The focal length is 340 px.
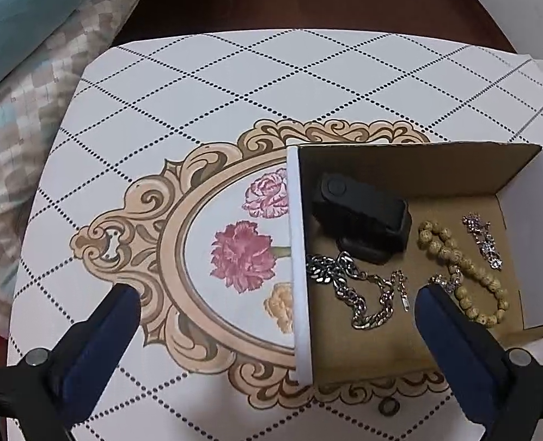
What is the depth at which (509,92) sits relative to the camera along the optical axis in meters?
0.277

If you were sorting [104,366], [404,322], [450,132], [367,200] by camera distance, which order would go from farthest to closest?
[450,132], [404,322], [367,200], [104,366]

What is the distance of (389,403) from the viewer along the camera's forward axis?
0.185m

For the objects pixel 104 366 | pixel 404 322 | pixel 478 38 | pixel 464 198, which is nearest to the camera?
pixel 104 366

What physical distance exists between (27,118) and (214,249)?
0.268m

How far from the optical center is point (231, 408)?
188 millimetres

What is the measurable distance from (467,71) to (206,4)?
1.084 m

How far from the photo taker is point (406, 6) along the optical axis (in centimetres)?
102.2

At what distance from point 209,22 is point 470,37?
97.5 cm

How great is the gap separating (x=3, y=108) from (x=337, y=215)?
0.360m

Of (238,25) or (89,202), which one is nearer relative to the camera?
(89,202)

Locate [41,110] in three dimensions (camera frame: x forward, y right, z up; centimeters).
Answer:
(29.9, -26.3, 11.8)

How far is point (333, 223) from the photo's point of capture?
202mm

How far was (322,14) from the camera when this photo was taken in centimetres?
99.2

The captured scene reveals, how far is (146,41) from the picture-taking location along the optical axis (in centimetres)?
31.8

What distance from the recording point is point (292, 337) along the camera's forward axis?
205 millimetres

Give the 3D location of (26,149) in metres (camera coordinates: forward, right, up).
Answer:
(0.285, -0.266, 0.069)

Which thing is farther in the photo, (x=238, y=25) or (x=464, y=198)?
(x=238, y=25)

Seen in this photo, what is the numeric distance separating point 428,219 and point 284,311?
0.123 metres

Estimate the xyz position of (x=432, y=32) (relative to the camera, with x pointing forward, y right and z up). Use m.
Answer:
(0.965, 0.584, 0.665)

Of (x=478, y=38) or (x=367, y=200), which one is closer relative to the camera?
(x=367, y=200)

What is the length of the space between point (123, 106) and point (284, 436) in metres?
0.302

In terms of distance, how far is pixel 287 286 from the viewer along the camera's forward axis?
218mm
